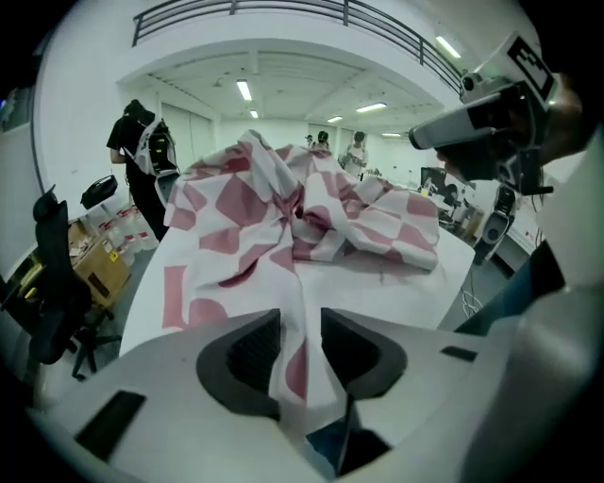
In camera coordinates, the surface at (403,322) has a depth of 0.133 metres.
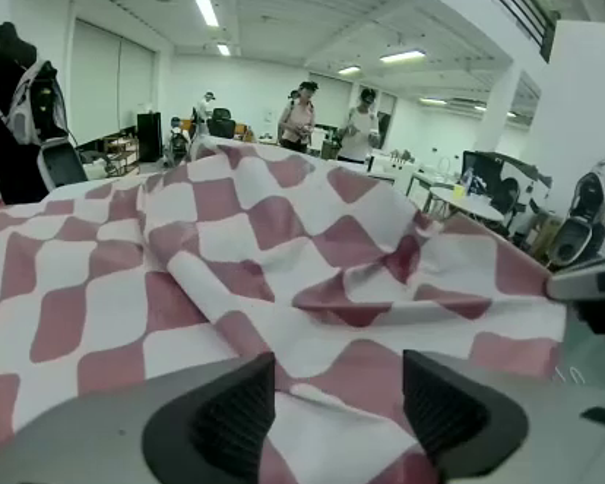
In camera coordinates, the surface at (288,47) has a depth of 4.327 metres.
